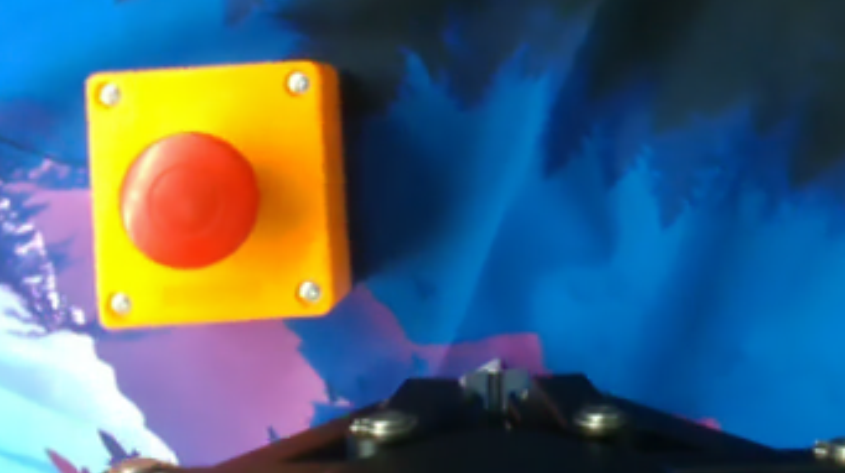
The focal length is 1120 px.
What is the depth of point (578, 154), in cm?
40.3
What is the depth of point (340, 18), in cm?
40.9
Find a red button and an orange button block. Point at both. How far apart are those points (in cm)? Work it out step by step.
Red button: at (192, 191), depth: about 32.3 cm
Orange button block: at (214, 137), depth: about 32.9 cm
Gap across the image: about 1.6 cm
Depth gap = 32.9 - 32.3 = 0.6 cm
Distance = sqrt(gap across the image^2 + depth gap^2) = sqrt(1.6^2 + 0.6^2) = 1.7 cm
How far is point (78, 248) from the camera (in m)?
0.41
